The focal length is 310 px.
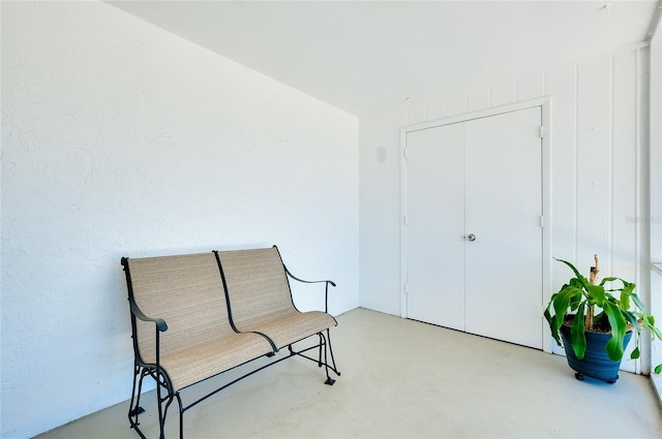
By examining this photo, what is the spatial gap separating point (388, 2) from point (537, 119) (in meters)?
1.78

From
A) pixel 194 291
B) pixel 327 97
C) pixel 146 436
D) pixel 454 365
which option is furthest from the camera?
pixel 327 97

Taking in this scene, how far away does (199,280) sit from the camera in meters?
2.12

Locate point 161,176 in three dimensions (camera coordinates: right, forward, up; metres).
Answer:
(-1.22, 2.20, 0.31)

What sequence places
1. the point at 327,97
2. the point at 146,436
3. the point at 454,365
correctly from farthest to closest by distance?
the point at 327,97
the point at 454,365
the point at 146,436

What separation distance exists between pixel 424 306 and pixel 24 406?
3.28 meters

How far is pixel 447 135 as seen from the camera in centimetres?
326

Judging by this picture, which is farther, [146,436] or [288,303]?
[288,303]

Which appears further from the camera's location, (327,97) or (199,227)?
(327,97)

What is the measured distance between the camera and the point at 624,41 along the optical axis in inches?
90.5

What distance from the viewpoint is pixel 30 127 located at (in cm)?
167

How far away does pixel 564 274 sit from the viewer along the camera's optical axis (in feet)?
8.63

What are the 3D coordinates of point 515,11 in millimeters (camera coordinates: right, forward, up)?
(1186, 1961, 1335)

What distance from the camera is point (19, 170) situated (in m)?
1.63

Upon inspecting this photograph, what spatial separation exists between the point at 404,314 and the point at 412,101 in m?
2.48

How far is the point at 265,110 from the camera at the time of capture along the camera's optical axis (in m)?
2.89

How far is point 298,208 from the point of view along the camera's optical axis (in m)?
3.25

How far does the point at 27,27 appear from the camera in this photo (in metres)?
1.66

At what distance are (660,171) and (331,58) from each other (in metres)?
2.61

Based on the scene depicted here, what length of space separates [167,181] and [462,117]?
111 inches

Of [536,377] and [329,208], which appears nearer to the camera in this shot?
[536,377]

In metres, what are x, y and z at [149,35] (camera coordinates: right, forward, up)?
(-1.26, 2.12, 1.28)

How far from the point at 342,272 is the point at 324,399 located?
1.89 m
